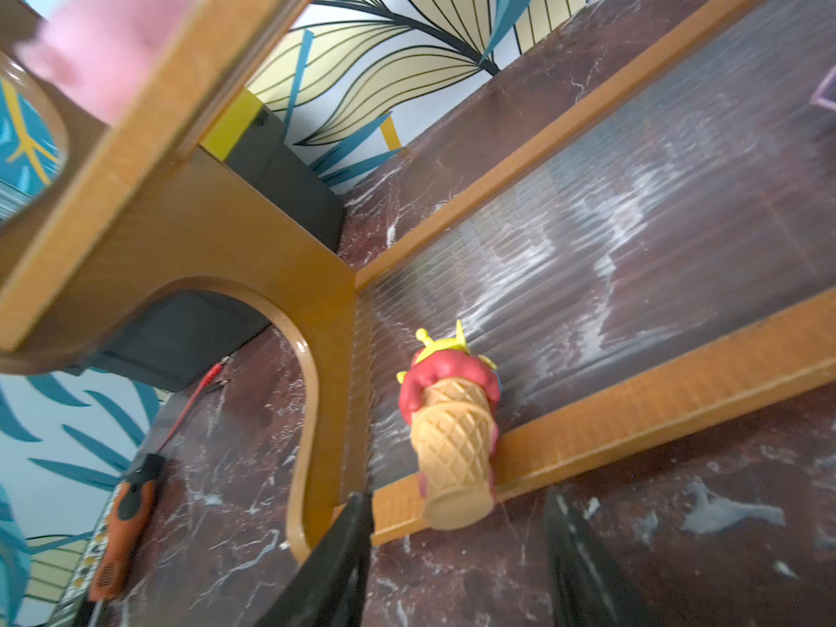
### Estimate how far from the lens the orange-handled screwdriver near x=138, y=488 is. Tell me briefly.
Somewhere near 0.356 meters.

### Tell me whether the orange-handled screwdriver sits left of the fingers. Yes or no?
yes

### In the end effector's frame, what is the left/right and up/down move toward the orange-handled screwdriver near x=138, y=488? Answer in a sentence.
The gripper should go 0.324 meters to the left and 0.224 meters down.

